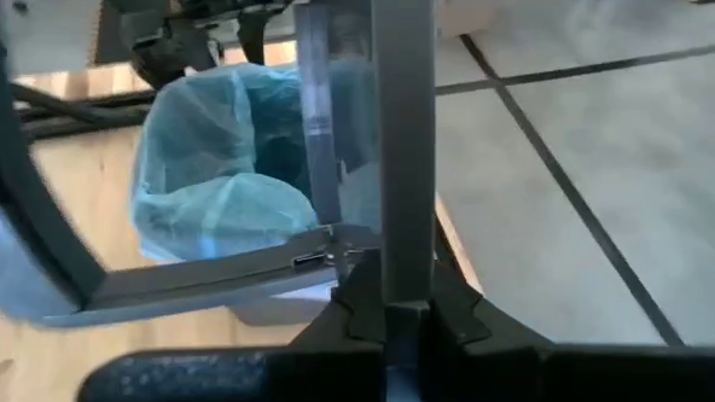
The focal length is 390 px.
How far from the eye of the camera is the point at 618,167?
1.970 m

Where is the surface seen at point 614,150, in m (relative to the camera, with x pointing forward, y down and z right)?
(2.044, -0.269, 1.360)

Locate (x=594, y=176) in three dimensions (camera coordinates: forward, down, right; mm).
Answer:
(1925, -121, 1183)

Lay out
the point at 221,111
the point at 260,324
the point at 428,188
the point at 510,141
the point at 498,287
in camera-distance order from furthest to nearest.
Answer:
the point at 510,141
the point at 498,287
the point at 260,324
the point at 221,111
the point at 428,188

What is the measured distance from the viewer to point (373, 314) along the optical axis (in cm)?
6.9

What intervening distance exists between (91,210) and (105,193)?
0.036 m

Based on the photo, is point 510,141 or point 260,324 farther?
point 510,141

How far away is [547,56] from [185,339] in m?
2.749

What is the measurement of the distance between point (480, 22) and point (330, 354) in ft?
9.028

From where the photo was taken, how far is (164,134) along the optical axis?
36.2cm

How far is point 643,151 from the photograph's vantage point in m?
2.046

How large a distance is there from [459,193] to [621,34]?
200.7cm

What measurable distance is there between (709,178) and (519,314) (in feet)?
4.469

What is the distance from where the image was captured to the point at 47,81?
79.6 centimetres

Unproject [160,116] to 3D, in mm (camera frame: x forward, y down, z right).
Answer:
(361, -78, -182)

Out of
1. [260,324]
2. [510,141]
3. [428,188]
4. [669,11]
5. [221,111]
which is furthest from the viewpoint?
[669,11]

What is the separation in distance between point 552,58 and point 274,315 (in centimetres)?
266.4

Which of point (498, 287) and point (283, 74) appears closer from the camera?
point (283, 74)

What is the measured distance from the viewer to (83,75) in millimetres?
810

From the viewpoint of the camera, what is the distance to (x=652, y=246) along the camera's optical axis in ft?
5.570

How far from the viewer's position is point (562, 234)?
1.714m

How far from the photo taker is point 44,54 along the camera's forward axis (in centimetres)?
224.6

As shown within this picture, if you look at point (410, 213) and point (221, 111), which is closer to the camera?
point (410, 213)
